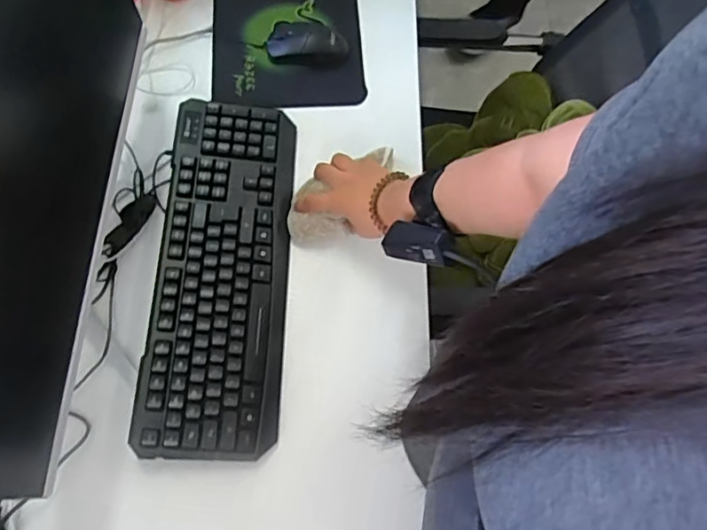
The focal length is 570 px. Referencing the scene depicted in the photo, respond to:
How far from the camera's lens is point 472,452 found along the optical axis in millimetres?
287

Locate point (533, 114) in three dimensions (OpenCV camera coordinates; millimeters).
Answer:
(297, -249, 973)

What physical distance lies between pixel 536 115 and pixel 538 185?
24.49 inches

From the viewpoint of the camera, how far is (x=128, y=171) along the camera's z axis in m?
0.717

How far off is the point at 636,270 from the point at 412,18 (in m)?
0.781

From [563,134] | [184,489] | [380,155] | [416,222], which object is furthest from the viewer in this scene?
[380,155]

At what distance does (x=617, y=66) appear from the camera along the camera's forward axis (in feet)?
3.100

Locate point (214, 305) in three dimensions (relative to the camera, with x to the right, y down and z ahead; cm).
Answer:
(-15.8, 4.6, 63.9)

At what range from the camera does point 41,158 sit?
0.798 metres

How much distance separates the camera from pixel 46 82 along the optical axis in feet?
2.530

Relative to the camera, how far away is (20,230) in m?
0.804

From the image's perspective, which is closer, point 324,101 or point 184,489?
point 184,489

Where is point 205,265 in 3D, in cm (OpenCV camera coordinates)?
(-17.1, 0.1, 65.0)

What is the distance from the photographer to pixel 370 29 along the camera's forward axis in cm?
86.7

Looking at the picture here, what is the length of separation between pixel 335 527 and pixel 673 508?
1.619 ft

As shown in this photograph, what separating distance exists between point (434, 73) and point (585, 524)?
5.941 ft

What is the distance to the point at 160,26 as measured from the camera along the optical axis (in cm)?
81.3

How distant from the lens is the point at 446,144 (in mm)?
1029

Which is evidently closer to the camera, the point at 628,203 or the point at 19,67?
the point at 628,203

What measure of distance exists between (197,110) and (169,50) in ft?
0.434

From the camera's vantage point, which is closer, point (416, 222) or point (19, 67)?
point (416, 222)

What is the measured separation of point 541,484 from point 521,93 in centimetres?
89.8

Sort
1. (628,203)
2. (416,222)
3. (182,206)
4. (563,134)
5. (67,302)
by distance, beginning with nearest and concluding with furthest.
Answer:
(628,203), (563,134), (416,222), (182,206), (67,302)
